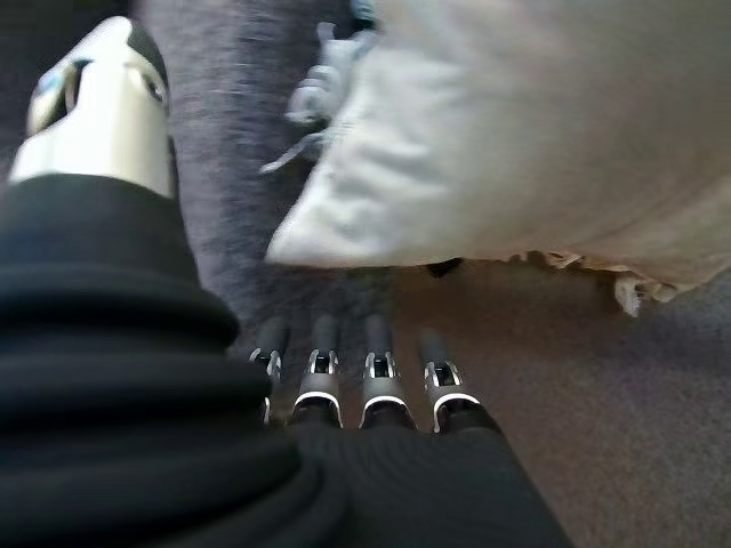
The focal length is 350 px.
straight-line distance the cushion @ (x=514, y=137) to point (x=311, y=287): 15.3 cm
straight-line distance point (x=520, y=137) to point (x=575, y=523): 48.6 cm
straight-line distance point (x=498, y=359) to point (x=520, y=230): 36.1 cm
straight-line distance point (x=460, y=200) to point (x=447, y=81): 5.7 cm
depth reading for point (x=498, y=359): 49.4 cm
closer one (the cushion @ (x=514, y=137), point (x=311, y=287)): The cushion @ (x=514, y=137)
point (x=575, y=523) distance from viewpoint: 41.8 cm
